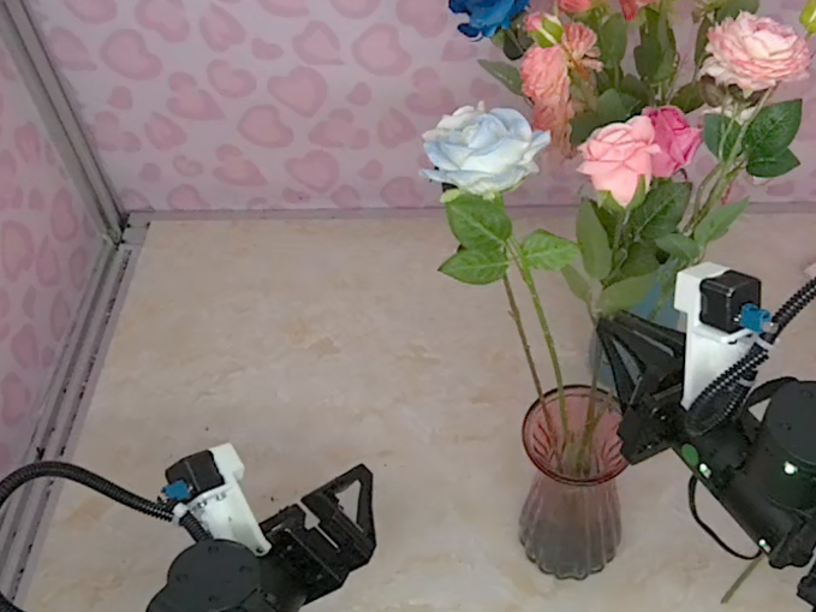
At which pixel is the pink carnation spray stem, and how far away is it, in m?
(551, 70), 0.763 m
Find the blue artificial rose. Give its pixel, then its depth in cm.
(492, 0), 79.3 cm
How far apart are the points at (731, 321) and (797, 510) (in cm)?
11.7
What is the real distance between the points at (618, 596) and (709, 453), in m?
0.372
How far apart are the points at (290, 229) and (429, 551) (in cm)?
51.4
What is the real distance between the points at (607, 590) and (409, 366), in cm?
35.1
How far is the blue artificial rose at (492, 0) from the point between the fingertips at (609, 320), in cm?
31.3
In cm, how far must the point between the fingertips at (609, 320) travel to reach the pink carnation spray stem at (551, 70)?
22.8
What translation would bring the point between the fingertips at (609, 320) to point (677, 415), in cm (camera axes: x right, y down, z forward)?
3.5, 6.1, -7.7
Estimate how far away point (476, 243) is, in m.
0.674
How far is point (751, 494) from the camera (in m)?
0.566
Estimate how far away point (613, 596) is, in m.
0.898
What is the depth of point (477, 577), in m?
0.910
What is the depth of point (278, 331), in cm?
110.9
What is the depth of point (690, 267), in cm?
58.5
